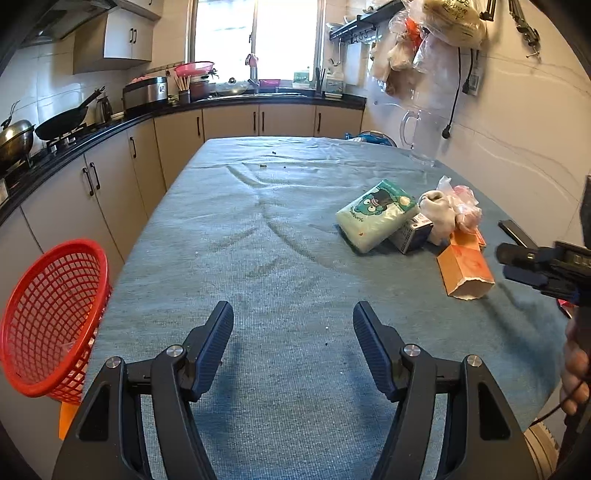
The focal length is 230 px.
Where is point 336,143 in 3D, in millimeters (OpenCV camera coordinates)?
(114, -269, 549)

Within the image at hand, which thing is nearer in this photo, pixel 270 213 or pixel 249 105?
pixel 270 213

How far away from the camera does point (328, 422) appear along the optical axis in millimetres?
100

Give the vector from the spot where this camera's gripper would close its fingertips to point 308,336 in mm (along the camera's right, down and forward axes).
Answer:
(10, 27, 16)

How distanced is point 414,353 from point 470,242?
20.8 cm

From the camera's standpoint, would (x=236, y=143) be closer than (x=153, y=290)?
No

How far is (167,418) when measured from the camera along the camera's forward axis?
4.1 centimetres

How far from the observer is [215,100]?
3.862 feet

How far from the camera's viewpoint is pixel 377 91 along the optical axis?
1.108 metres

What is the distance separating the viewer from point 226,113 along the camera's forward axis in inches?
49.06

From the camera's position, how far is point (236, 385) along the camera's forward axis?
0.115 m

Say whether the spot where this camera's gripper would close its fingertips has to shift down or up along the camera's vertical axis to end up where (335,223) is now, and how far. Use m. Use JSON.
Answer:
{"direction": "up", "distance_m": 0.060}

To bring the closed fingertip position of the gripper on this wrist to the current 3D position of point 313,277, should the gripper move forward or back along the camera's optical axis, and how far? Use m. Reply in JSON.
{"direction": "forward", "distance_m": 0.060}

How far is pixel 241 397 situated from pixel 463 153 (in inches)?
36.36

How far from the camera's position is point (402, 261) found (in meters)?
0.212

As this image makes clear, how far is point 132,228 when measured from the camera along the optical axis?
1.035 metres

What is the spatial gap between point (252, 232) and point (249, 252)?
31mm

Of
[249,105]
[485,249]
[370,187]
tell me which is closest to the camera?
[485,249]

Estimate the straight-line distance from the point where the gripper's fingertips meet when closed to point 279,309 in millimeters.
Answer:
35

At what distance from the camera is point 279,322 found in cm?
15.4

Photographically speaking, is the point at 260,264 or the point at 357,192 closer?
the point at 260,264

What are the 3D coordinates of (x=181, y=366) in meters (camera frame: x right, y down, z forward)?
(-0.040, 0.044, 0.066)

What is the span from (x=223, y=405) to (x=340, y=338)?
8.9 centimetres

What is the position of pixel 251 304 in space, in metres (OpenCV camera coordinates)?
(-0.032, 0.044, 0.163)

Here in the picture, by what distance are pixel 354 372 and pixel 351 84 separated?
1913 millimetres

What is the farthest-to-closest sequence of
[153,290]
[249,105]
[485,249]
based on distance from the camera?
1. [249,105]
2. [485,249]
3. [153,290]

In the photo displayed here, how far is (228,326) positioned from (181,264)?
109mm
